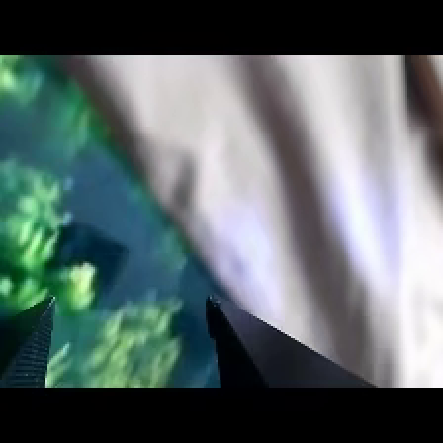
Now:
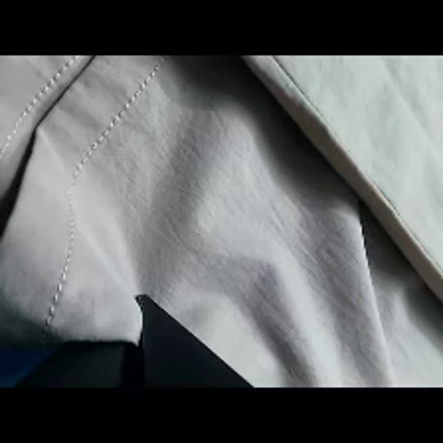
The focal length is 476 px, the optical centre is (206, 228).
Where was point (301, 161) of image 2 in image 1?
out of view
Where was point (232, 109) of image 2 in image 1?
out of view
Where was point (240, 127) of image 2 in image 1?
out of view
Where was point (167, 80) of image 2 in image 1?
out of view
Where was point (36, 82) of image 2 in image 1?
out of view
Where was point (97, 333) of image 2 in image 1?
moved
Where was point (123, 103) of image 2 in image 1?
out of view
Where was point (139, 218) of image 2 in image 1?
out of view
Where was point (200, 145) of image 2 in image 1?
out of view
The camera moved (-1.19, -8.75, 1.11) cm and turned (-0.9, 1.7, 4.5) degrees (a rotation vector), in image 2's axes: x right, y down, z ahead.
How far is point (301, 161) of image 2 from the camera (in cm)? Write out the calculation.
Match in image 1: out of view, so can't triangulate
Depth ~ 20.6 cm
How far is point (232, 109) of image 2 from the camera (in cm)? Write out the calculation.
Match in image 1: out of view, so can't triangulate
Depth ~ 18.7 cm
